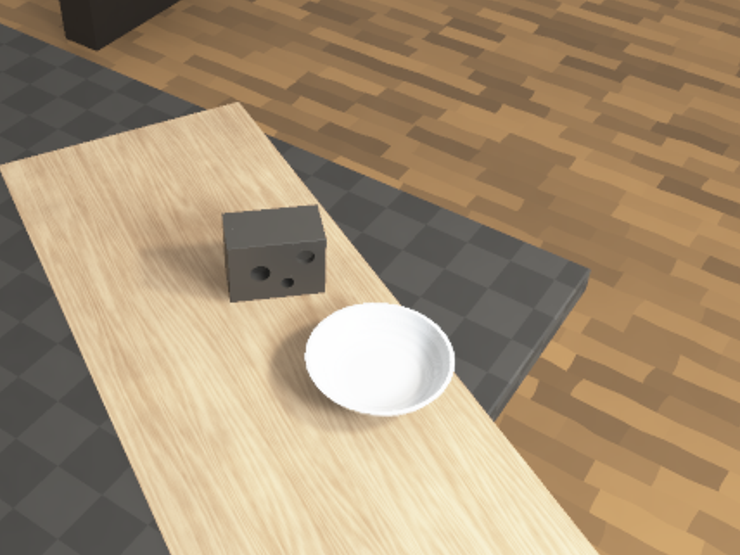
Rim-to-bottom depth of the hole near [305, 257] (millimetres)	5 millimetres
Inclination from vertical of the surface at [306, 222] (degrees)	90°
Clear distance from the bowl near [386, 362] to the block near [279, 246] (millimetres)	47 millimetres
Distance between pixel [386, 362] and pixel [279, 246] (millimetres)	132 millimetres
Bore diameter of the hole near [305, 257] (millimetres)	16 millimetres
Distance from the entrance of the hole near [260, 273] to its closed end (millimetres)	10 millimetres
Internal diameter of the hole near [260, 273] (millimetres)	18 millimetres
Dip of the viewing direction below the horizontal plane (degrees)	43°
